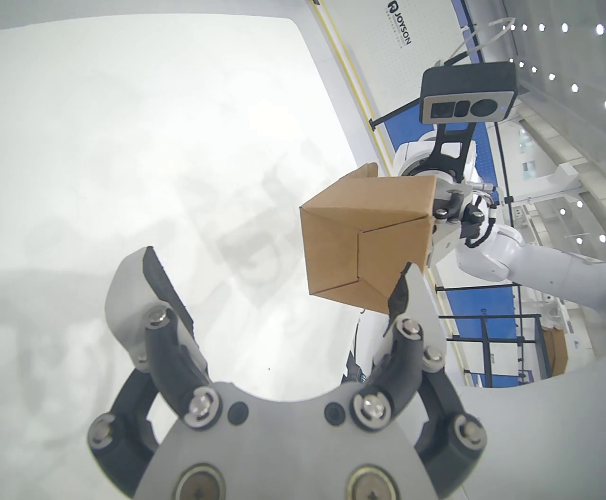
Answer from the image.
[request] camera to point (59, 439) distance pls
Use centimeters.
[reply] Around 13.3 centimeters.
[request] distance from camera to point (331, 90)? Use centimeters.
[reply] The depth is 206.7 centimeters.
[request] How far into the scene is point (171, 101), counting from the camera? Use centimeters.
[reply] The depth is 23.7 centimeters.
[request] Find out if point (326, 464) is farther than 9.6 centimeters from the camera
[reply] no
